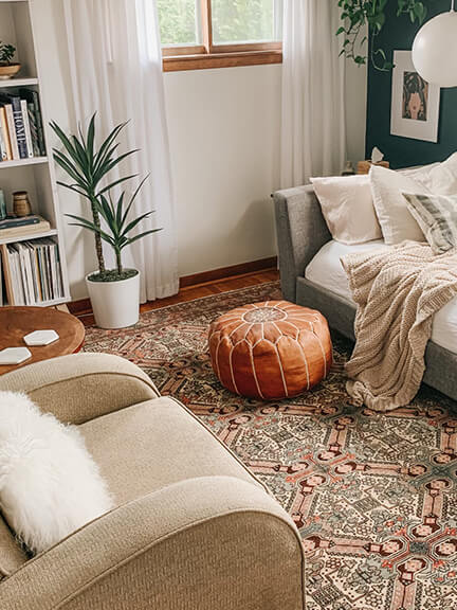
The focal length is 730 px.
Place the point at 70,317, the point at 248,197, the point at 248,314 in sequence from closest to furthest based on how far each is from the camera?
the point at 70,317
the point at 248,314
the point at 248,197

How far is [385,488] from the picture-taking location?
2533mm

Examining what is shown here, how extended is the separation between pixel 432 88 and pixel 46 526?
3.46 meters

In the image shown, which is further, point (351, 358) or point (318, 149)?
point (318, 149)

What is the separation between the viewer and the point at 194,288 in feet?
14.6

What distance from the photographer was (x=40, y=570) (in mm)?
1354

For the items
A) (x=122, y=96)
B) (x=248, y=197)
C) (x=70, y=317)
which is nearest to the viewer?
(x=70, y=317)

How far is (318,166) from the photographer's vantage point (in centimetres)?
458

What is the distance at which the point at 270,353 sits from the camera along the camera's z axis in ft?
9.73

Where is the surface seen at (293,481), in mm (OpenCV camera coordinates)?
(229, 618, 2604)

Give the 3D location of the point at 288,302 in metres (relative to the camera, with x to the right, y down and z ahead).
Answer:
(0.29, -0.01, 3.52)

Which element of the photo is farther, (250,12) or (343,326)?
(250,12)

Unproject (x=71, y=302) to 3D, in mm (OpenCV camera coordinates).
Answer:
(-879, -17, 4090)

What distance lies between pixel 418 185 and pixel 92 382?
2113mm

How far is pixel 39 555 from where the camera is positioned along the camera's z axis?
1392 mm

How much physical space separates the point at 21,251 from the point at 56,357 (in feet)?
4.56

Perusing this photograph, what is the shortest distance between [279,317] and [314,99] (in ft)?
5.99

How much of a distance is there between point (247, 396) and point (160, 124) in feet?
5.46

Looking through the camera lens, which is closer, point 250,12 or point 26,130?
point 26,130

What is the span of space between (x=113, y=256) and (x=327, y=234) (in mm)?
1233

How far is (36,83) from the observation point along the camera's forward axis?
3.35 meters

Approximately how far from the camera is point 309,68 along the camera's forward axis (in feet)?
14.2

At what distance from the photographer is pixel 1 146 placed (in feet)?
11.1
